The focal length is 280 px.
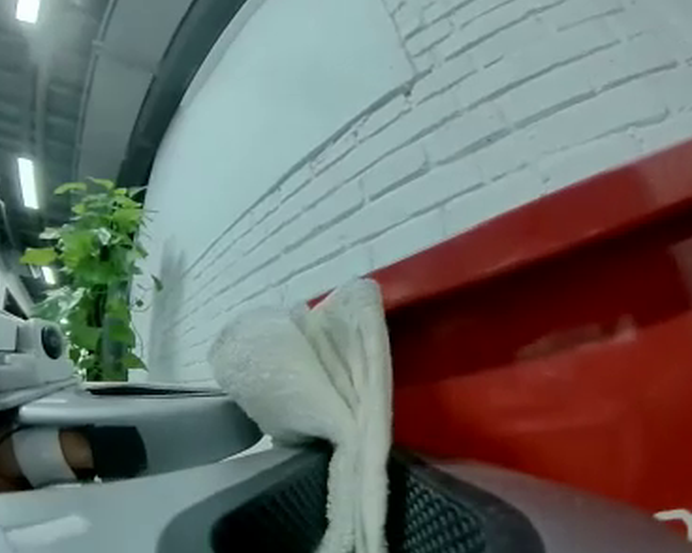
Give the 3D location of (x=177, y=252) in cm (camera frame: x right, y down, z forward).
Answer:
(-77.5, -11.7, 121.9)

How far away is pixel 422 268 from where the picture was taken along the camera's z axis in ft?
0.309

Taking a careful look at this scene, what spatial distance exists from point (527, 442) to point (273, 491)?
0.077 meters

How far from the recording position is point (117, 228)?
1022 millimetres

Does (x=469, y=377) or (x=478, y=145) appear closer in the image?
(x=469, y=377)

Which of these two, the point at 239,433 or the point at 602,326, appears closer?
the point at 602,326

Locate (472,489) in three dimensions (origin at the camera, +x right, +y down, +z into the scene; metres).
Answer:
(0.031, 0.053, 0.055)

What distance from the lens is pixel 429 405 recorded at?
110mm

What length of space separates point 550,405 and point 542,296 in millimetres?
34

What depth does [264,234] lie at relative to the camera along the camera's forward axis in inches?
26.70

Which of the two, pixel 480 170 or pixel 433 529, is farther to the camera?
pixel 480 170

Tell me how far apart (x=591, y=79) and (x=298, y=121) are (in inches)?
23.97

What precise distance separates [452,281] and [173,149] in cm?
239.7

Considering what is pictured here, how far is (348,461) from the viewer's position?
0.083 m

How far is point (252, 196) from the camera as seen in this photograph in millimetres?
755

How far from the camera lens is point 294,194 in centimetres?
61.6

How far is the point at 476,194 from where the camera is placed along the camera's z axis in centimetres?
33.5

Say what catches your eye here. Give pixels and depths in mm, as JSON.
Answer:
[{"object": "plant", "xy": [98, 275], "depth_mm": 972}, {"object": "cloth", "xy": [309, 380], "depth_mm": 95}]
